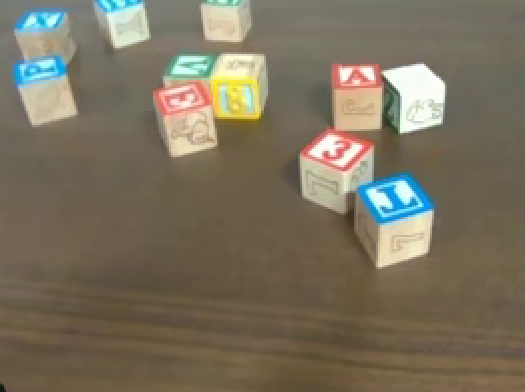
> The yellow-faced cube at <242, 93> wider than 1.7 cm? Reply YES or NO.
YES
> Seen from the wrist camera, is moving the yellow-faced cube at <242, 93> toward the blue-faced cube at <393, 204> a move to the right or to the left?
right
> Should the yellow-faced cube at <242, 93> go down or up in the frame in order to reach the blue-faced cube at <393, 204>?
down
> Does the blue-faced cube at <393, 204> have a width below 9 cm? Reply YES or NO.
YES
